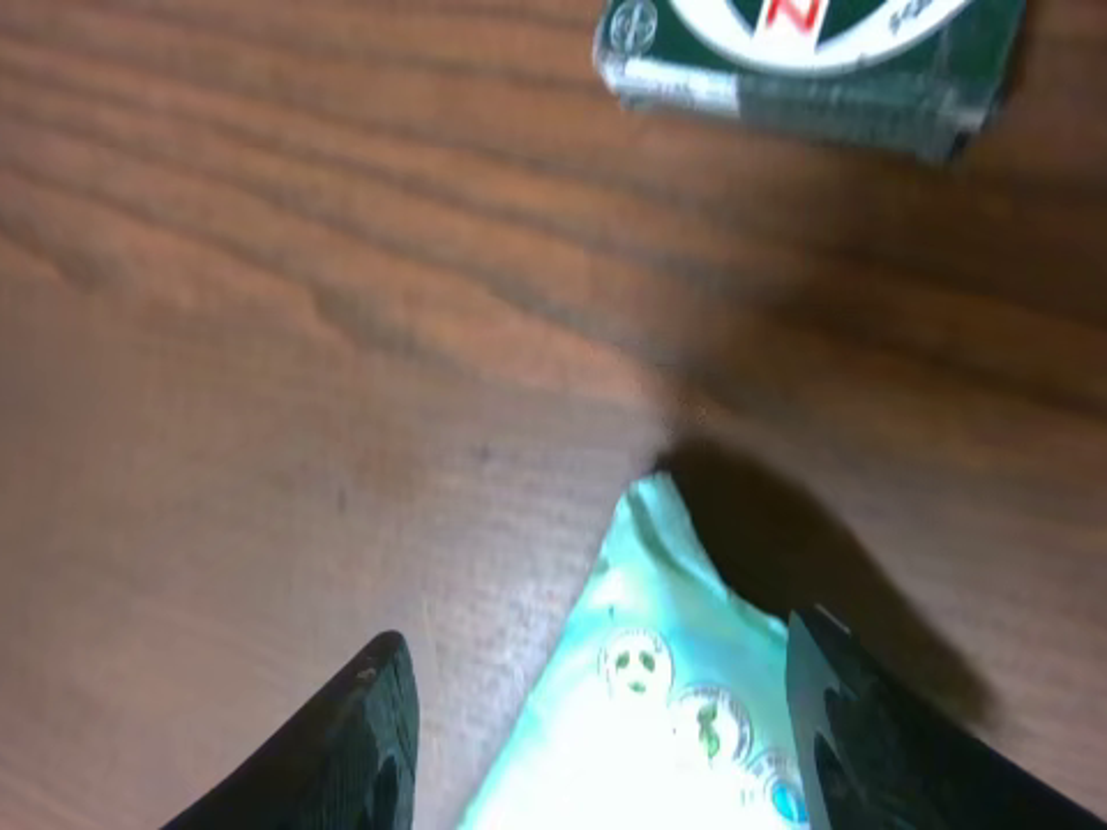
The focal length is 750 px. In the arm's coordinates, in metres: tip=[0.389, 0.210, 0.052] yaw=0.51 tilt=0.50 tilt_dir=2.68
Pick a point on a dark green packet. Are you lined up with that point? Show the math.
Dark green packet: pixel (872, 72)
Going straight down, the gripper lands at: (636, 612)
Error right in the picture ≈ 0.037 m
Error up in the picture ≈ 0.086 m
Picture right, in the arm's axes = (cos(yaw), sin(yaw)) = (cos(0.51), sin(0.51)) = (0.873, 0.488)
Picture up, in the arm's axes = (-sin(yaw), cos(yaw)) = (-0.488, 0.873)
Move = error right × picture right + error up × picture up = 0.037 × (0.873, 0.488) + 0.086 × (-0.488, 0.873) = (-0.010, 0.093) m
Target = tip + move = (0.389, 0.210) + (-0.010, 0.093) = (0.379, 0.303) m
Length of the move = √((-0.010)² + 0.093²) = 0.094 m
Lined up (within 0.02 m)? 0.094 ≥ 0.02, so no
